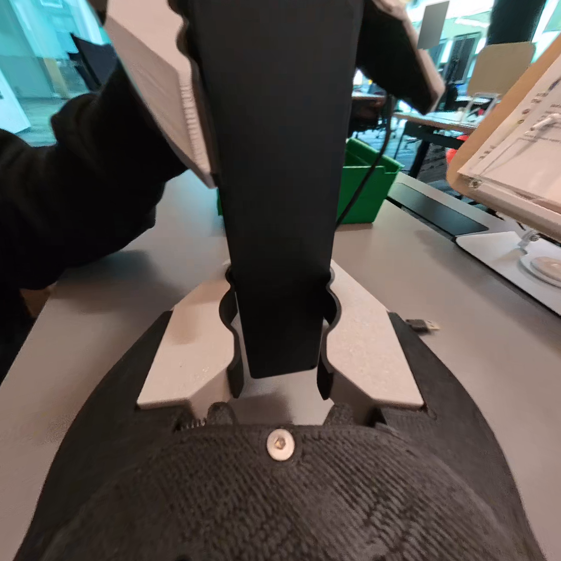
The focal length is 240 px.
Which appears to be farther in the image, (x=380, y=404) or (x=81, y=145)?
(x=81, y=145)

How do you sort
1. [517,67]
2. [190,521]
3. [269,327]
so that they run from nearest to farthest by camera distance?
[190,521] < [269,327] < [517,67]

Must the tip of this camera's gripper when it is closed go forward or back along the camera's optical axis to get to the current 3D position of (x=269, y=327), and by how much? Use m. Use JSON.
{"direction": "back", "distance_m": 0.029}

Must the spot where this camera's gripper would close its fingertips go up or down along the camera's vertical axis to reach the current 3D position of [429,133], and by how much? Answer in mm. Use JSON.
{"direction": "up", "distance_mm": 1104}

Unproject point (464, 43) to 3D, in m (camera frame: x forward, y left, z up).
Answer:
(1.952, -1.528, 1.961)

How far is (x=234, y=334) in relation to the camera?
0.081 meters

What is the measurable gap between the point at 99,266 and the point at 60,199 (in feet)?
0.345

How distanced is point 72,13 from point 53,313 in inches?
270.62

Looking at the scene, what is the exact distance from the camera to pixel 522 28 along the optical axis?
1.198 meters

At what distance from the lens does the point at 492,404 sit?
0.658 ft

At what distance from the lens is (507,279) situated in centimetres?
33.2

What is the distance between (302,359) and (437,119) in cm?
231.9

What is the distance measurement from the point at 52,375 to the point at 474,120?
8.131 ft

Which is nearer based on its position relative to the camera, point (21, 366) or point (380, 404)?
point (380, 404)

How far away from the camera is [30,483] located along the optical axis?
15.0cm

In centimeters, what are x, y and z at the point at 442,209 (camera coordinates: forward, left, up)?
(50.7, -34.8, 15.4)

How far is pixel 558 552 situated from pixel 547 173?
332mm

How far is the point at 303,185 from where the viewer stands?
8.5 cm

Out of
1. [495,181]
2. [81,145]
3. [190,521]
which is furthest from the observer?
[495,181]

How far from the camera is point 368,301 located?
0.097 m

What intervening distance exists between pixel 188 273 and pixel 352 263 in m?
0.229

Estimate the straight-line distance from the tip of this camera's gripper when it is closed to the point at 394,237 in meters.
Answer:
0.329

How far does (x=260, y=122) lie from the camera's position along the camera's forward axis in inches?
2.84

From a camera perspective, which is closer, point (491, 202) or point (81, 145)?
point (81, 145)

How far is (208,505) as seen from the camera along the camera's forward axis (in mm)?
41

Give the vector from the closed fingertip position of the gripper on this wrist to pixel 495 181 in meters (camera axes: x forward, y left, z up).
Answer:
(0.138, -0.266, 0.108)

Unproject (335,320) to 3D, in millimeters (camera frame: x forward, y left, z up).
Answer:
(89, -21, -15)
